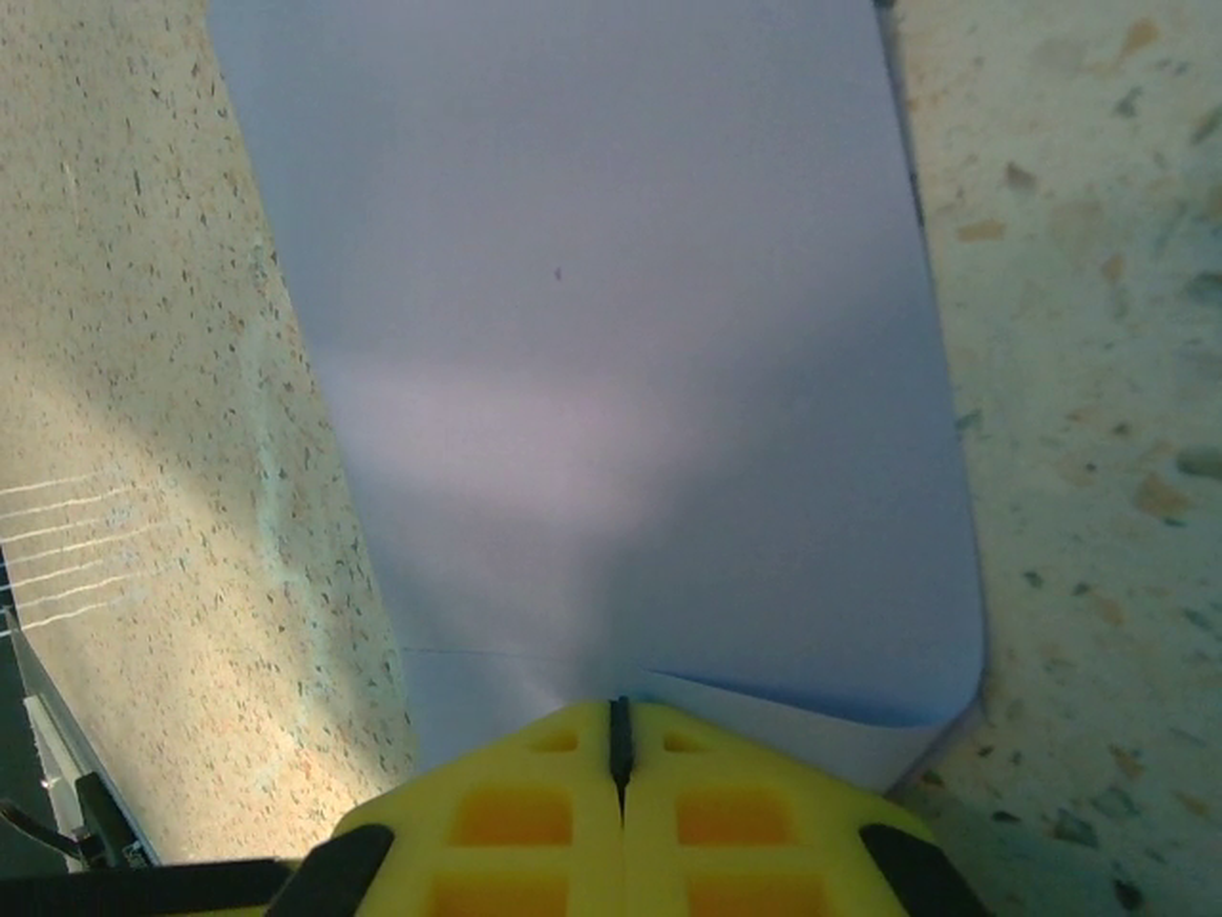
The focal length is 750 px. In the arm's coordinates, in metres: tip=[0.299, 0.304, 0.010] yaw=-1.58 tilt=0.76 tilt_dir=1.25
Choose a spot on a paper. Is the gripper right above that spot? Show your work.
Paper: at (600, 247)
Spot straight below the gripper: (638, 735)
Error right in the image ≈ -0.004 m
Error up in the image ≈ 0.060 m
Image right, in the arm's axes = (cos(yaw), sin(yaw)) = (cos(-1.58), sin(-1.58)) = (-0.009, -1.000)
Image up, in the arm's axes = (-sin(yaw), cos(yaw)) = (1.000, -0.009)
Move = error right × image right + error up × image up = -0.004 × (-0.009, -1.000) + 0.060 × (1.000, -0.009) = (0.060, 0.003) m
New position = tip + move = (0.299, 0.304) + (0.060, 0.003) = (0.359, 0.307) m
Length of the move = √(0.060² + 0.003²) = 0.060 m
Lined up (within 0.02 m)? 0.060 ≥ 0.02, so no
